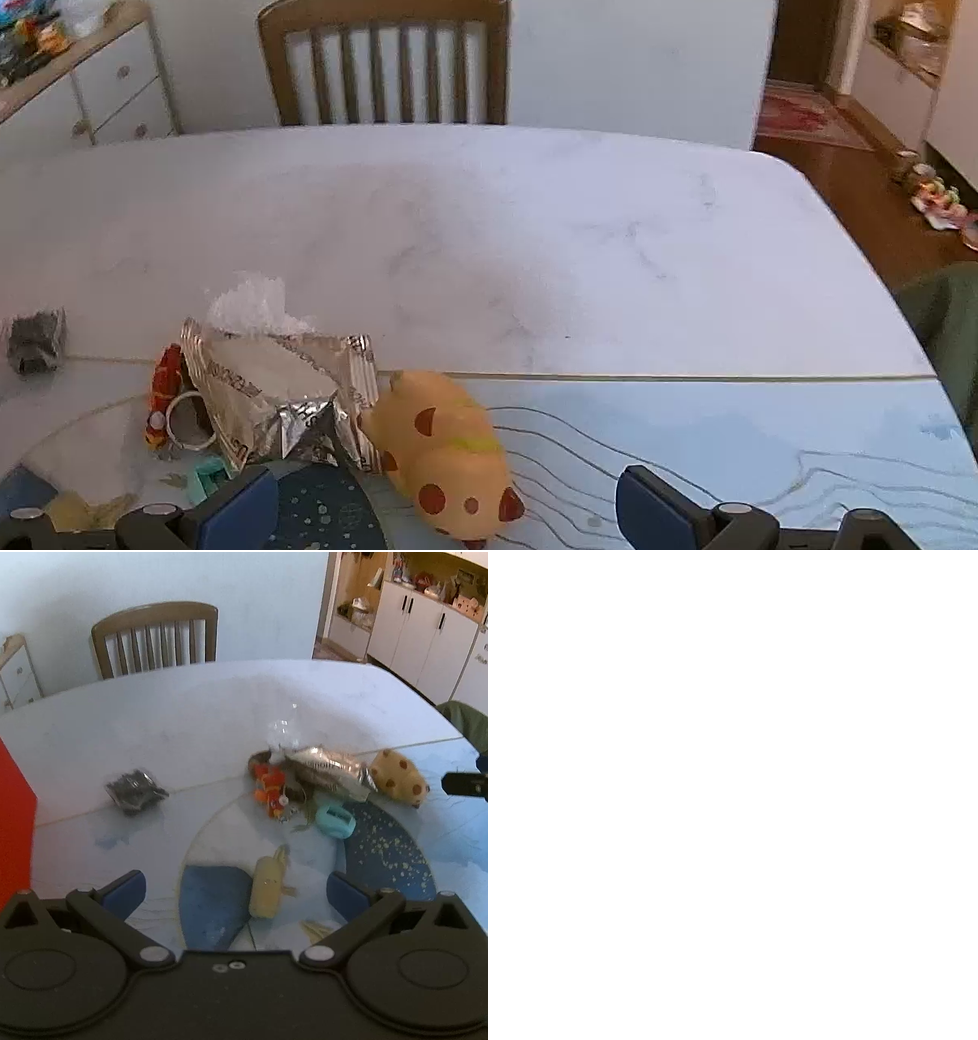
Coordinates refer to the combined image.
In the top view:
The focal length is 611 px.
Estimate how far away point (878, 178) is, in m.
1.836
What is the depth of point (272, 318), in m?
0.295
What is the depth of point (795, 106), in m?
2.231
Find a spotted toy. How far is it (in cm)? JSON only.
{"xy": [446, 454], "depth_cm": 22.0}
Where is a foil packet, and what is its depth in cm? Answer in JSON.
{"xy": [276, 393], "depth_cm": 24.4}
